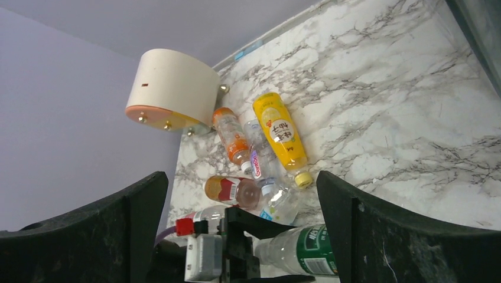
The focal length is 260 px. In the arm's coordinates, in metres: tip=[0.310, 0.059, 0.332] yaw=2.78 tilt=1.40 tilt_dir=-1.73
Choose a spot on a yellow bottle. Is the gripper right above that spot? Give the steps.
Yellow bottle: pixel (270, 110)
Going straight down, the gripper lands at: (421, 221)
Offset right in the image ≈ -0.202 m
Offset up in the image ≈ 0.241 m
Image right, in the arm's axes = (cos(yaw), sin(yaw)) = (cos(2.78), sin(2.78)) = (-0.935, 0.354)
Image up, in the arm's axes = (-sin(yaw), cos(yaw)) = (-0.354, -0.935)
Move = offset right × image right + offset up × image up = -0.202 × (-0.935, 0.354) + 0.241 × (-0.354, -0.935) = (0.104, -0.297) m
Goal = tip + move = (0.310, 0.059) + (0.104, -0.297) = (0.414, -0.238) m
Length of the move = √(0.104² + (-0.297)²) = 0.315 m
Lined up (within 0.02 m)? 0.315 ≥ 0.02, so no
